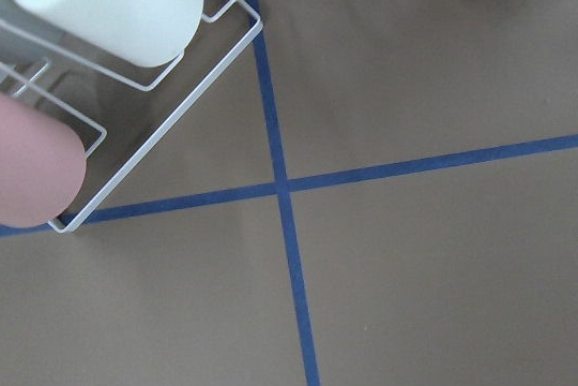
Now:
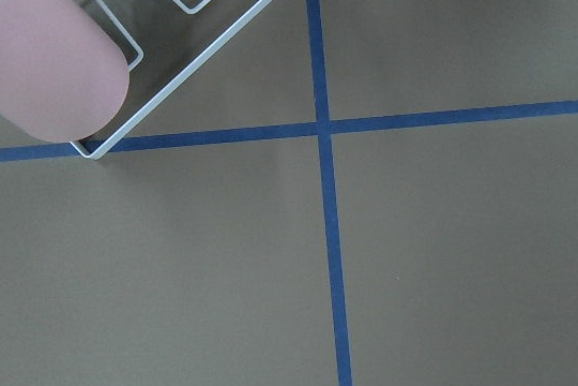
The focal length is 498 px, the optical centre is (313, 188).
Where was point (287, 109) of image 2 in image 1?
[246, 172]
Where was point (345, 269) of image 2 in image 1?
[312, 324]
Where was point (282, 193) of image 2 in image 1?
[246, 253]
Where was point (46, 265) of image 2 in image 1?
[31, 335]
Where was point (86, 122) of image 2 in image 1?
[46, 210]
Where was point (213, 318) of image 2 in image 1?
[189, 379]
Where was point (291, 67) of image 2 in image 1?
[248, 131]
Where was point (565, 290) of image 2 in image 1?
[534, 332]
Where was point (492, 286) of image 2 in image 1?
[459, 333]
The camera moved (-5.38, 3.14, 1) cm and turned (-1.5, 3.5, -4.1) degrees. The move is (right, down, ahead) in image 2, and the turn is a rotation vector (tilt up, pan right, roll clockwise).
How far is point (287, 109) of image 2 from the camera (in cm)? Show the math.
In image 1: (246, 172)
Lens distortion: small
Without the rotation = (246, 172) rotated by (1.5, -3.5, 4.1) degrees = (216, 153)
Disparity in x = 216 - 287 = -71 px
Pixels from centre = 216 - 313 = -97 px
Depth = (focal length * move right - pixels from centre * move ahead) / disparity = (498 * (-5.38) - (-97) * 1) / (-71) = (-2679.24 - (-97)) / (-71) = -2582.24 / (-71) = 36.4 cm
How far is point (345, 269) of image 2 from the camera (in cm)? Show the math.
In image 1: (312, 324)
Lens distortion: small
Without the rotation = (312, 324) rotated by (1.5, -3.5, 4.1) degrees = (272, 309)
Disparity in x = 272 - 345 = -73 px
Pixels from centre = 272 - 313 = -41 px
Depth = (focal length * move right - pixels from centre * move ahead) / disparity = (498 * (-5.38) - (-41) * 1) / (-73) = (-2679.24 - (-41)) / (-73) = -2638.24 / (-73) = 36.1 cm
